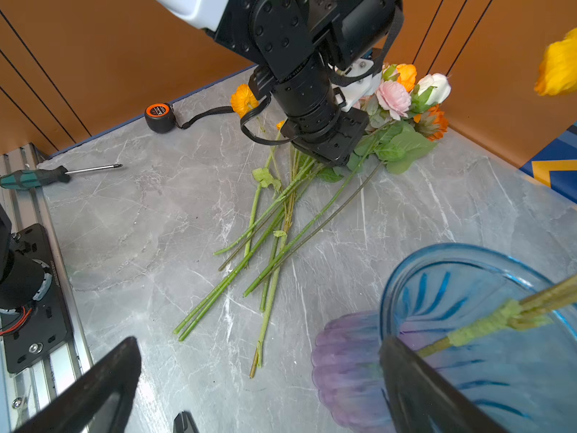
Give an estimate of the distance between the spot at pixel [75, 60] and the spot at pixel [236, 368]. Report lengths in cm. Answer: 58.1 cm
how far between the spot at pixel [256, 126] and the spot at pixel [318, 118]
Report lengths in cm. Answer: 27.6 cm
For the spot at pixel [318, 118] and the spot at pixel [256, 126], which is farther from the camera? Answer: the spot at pixel [256, 126]
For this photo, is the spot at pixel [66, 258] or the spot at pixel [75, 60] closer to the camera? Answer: the spot at pixel [66, 258]
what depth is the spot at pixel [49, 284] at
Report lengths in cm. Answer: 30.4 cm
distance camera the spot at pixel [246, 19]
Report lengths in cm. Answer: 16.0 cm
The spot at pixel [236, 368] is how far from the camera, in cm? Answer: 29.3 cm
